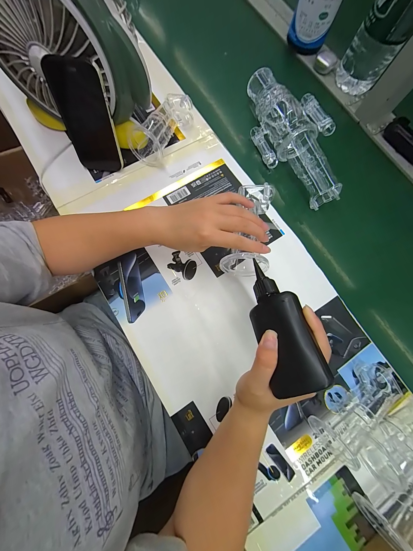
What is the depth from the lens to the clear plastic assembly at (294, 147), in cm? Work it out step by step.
Edge pixels: (258, 68), (329, 202)
Physical size across the view ≈ 29.1 cm
Apparent size = √((329 − 258)² + (202 − 68)²) = 152 px
Focal length ≈ 220 px
Distance = focal length × physical size ÷ apparent size = 220 × 29.1 ÷ 152 = 42.1 cm
